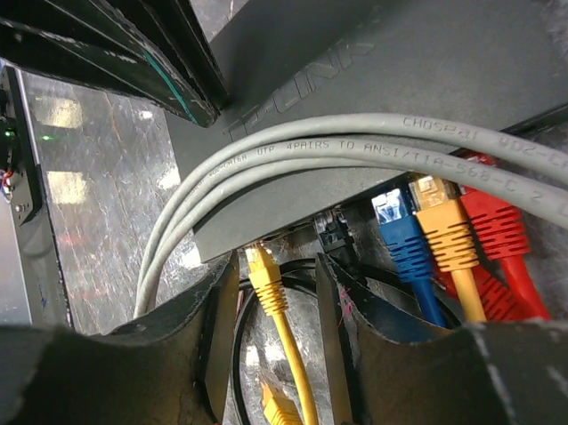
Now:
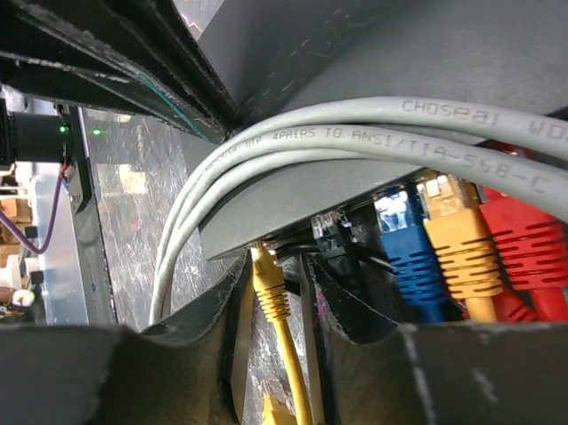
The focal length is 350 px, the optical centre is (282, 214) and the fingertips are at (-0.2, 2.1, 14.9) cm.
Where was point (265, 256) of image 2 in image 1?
[263, 255]
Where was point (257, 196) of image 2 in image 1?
[260, 198]
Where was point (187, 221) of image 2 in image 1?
[182, 223]
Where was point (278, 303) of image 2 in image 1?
[277, 297]
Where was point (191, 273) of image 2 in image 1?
[171, 279]
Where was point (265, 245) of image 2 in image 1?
[263, 245]
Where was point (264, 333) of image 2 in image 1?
[253, 329]
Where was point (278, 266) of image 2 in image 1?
[275, 263]
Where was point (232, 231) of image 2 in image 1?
[232, 232]
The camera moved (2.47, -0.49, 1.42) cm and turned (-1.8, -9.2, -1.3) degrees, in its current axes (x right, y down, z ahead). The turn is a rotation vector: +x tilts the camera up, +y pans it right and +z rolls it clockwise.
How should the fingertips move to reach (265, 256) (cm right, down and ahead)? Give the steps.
Match in image 1: (263, 255)
Lens distortion: small
Without the rotation = (263, 255) rotated by (1.8, 9.2, 1.3) degrees = (319, 244)
Parallax in x = 319 - 265 = 54 px
Pixels from centre = 319 - 282 = 37 px
Depth = (focal length × move right - pixels from centre × move ahead) / parallax = (350 × 2.47 - 37 × 1.42) / 54 = (864.5 - 52.54) / 54 = 811.96 / 54 = 15.0 cm
Right of the camera = (x - centre x) × depth / focal length = (265 - 282) × 15.0 / 350 = -0.7 cm
Down from the camera = (y - centre y) × depth / focal length = (256 - 214) × 15.0 / 350 = 1.8 cm
Offset = (right, down, depth) - fingertips = (-0.7, 1.8, 15.0) - (-0.2, 2.1, 14.9) = (-0.5, -0.3, 0.1) cm
Would the fingertips close on that exact spot? yes
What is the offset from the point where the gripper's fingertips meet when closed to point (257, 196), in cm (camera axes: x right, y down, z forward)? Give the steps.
Match in image 1: (260, 198)
Lens distortion: small
Without the rotation = (260, 198) rotated by (1.8, 9.2, 1.3) degrees = (317, 187)
Parallax in x = 317 - 257 = 60 px
Pixels from centre = 317 - 282 = 35 px
Depth = (focal length × move right - pixels from centre × move ahead) / parallax = (350 × 2.47 - 35 × 1.42) / 60 = (864.5 - 49.7) / 60 = 814.8 / 60 = 13.6 cm
Right of the camera = (x - centre x) × depth / focal length = (257 - 282) × 13.6 / 350 = -1.0 cm
Down from the camera = (y - centre y) × depth / focal length = (196 - 214) × 13.6 / 350 = -0.7 cm
Offset = (right, down, depth) - fingertips = (-1.0, -0.7, 13.6) - (-0.2, 2.1, 14.9) = (-0.8, -2.8, -1.3) cm
Would the fingertips close on that exact spot? no
